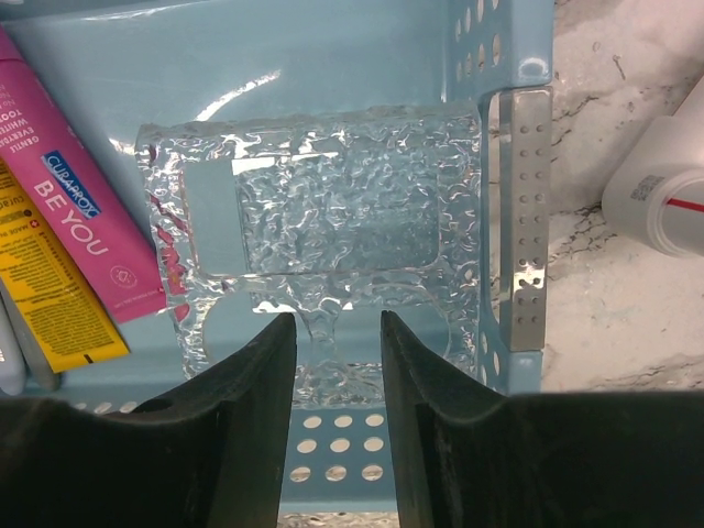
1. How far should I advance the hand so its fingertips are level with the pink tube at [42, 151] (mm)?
78 millimetres in the pointing direction.
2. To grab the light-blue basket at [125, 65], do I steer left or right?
The light-blue basket at [125, 65]? left.
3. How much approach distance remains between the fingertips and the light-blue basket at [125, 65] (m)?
Still 0.118 metres.
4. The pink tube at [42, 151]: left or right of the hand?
Left, I think.
